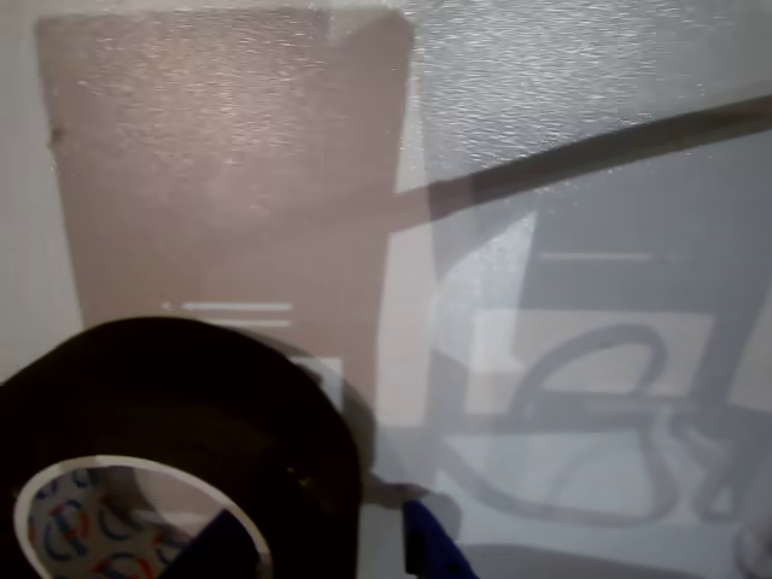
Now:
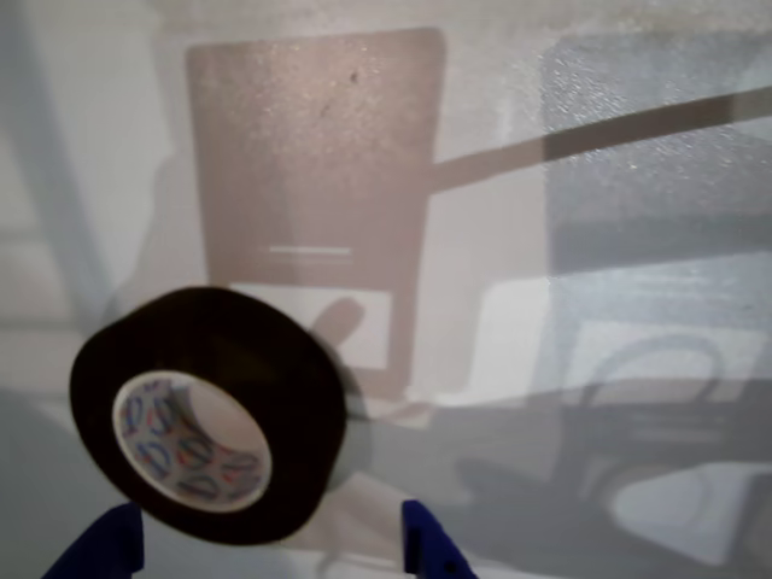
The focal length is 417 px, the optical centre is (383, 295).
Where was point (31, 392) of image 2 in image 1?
out of view
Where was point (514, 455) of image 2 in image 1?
out of view
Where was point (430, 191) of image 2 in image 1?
moved
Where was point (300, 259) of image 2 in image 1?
moved
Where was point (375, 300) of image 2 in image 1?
moved
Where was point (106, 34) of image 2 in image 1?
out of view
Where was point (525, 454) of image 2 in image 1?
out of view
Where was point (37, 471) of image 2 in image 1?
out of view
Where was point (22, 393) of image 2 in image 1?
out of view
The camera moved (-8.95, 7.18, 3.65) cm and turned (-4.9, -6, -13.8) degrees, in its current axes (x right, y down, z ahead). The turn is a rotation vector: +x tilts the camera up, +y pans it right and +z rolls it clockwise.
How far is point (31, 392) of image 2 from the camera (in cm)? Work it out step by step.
Match in image 1: out of view, so can't triangulate
Depth ~ 14.4 cm
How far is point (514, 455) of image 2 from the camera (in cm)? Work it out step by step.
Match in image 1: out of view, so can't triangulate
Depth ~ 10.2 cm
